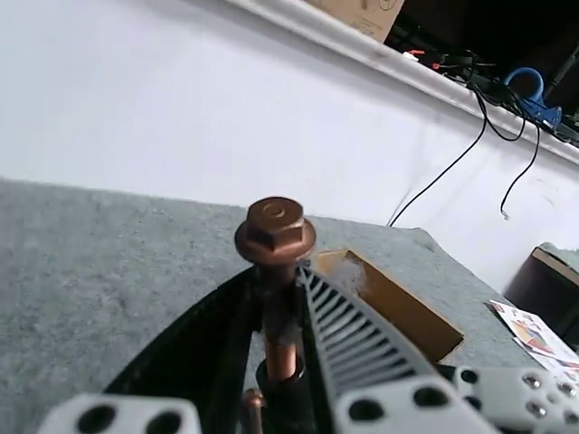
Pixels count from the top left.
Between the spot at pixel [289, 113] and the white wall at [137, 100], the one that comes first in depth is the white wall at [137, 100].
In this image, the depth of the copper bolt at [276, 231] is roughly 0.102 m.
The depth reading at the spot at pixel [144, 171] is 0.480 m.
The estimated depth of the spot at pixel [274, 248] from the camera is 0.104 m.
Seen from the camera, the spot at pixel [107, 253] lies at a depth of 0.328 m.
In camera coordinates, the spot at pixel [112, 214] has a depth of 0.380 m.
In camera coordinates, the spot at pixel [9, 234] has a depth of 0.304 m.
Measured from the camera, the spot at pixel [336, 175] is 0.655 m away.
